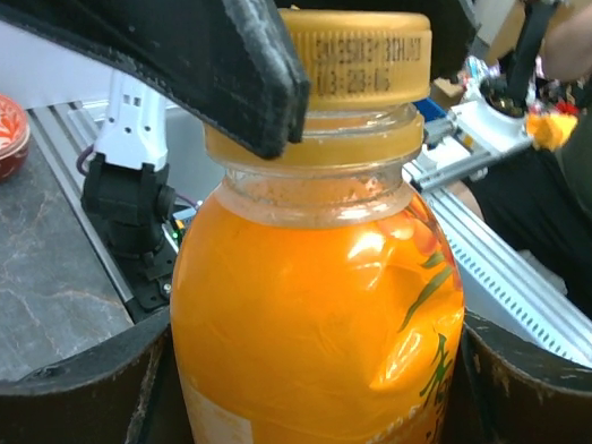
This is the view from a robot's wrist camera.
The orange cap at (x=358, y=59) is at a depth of 65 millimeters.
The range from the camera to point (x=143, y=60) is 70 millimeters.
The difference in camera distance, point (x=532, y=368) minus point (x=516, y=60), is -768 millimeters.
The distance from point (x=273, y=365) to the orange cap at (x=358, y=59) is 50 millimeters.
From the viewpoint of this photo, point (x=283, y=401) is 75 millimeters away.
